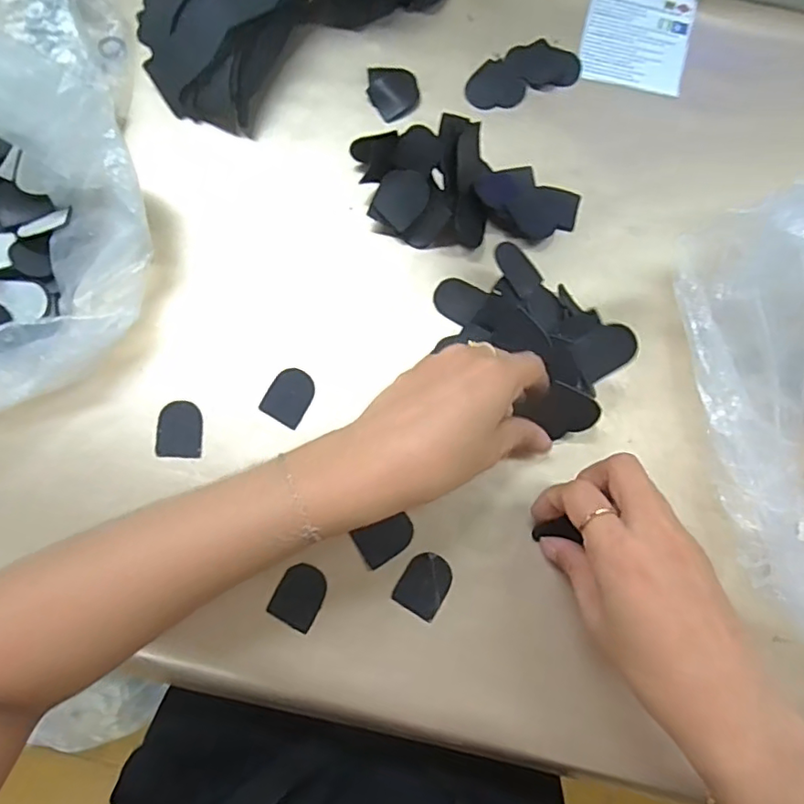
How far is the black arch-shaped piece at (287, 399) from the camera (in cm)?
35.6
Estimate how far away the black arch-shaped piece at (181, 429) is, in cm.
35.0
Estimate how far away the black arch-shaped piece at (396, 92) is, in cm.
39.7
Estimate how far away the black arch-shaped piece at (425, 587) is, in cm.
33.1
